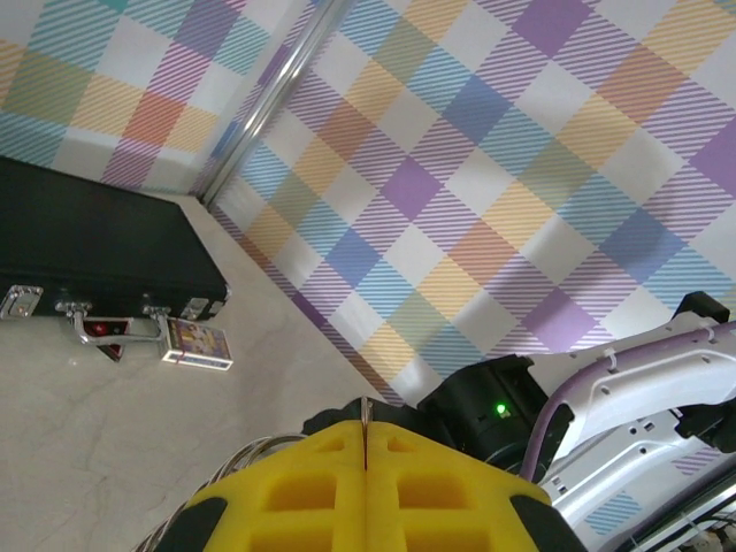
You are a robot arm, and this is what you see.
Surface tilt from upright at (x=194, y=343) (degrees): 90°
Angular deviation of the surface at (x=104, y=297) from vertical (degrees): 3°
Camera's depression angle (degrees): 18°
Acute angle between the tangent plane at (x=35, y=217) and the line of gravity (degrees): 90°
